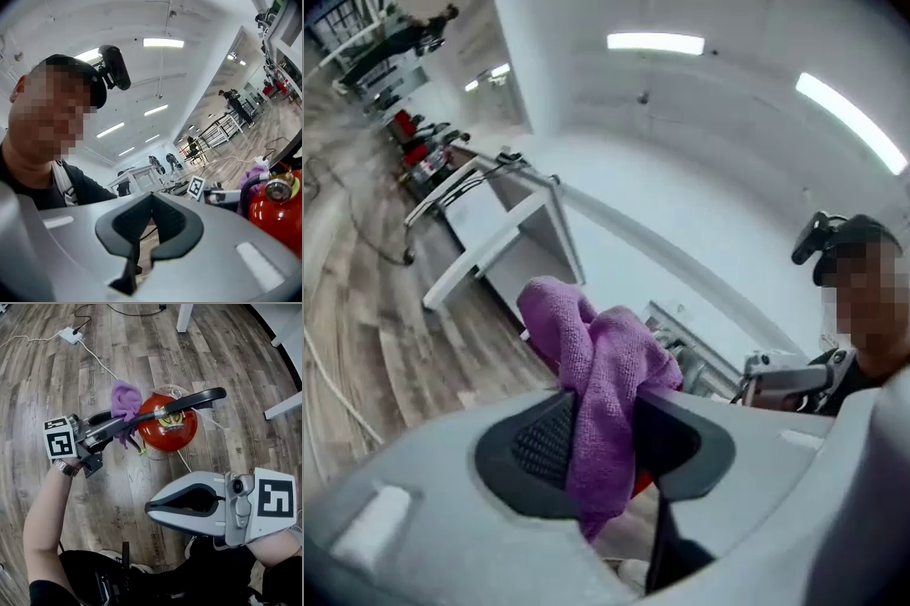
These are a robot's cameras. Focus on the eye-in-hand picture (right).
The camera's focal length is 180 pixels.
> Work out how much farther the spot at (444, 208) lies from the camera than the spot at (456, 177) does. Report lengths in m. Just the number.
0.85
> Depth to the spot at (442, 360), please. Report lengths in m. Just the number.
0.43
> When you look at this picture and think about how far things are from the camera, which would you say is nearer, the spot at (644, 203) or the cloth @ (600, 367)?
cloth @ (600, 367)
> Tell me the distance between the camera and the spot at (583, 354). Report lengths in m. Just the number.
0.09
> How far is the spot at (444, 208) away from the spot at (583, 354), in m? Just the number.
2.98
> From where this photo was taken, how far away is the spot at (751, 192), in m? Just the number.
1.72
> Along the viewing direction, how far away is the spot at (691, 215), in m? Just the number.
1.59
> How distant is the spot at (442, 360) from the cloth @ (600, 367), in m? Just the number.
0.63
